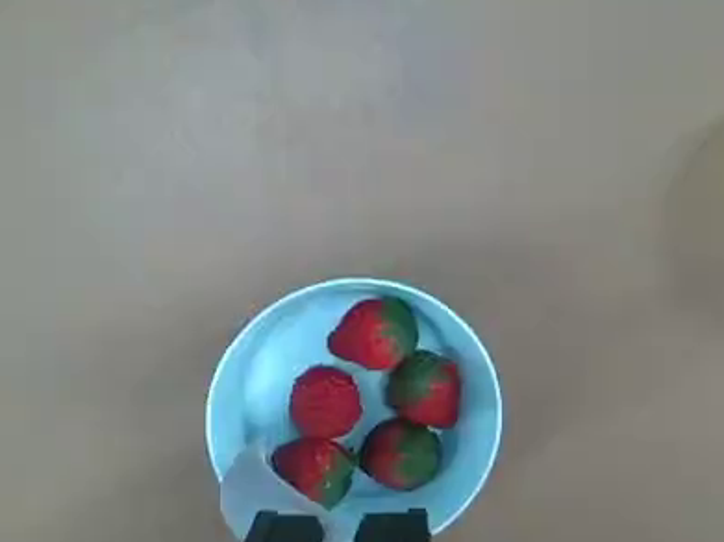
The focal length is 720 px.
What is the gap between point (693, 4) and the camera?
0.329 metres

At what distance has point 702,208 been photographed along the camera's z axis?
33.9 cm

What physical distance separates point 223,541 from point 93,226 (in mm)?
156

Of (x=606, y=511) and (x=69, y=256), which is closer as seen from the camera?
(x=69, y=256)

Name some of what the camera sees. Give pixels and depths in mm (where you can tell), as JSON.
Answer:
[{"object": "spoon", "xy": [260, 491]}, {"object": "blue bowl", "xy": [263, 378], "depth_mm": 314}]

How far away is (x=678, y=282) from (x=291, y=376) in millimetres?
190

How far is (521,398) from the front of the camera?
0.339m

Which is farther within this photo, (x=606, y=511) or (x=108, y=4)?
(x=606, y=511)

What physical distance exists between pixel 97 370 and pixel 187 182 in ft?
0.304

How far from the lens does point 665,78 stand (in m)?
0.331

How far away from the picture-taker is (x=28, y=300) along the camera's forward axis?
0.313m

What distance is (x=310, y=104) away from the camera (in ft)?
1.040

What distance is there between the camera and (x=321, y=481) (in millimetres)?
300

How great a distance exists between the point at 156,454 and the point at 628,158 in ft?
0.843

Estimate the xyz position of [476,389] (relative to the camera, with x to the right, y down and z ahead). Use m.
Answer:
(0.048, 0.050, 0.297)

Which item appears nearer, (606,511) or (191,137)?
(191,137)

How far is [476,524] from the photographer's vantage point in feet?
1.126

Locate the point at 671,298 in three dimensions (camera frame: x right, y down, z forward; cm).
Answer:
(15.0, 1.4, 34.2)
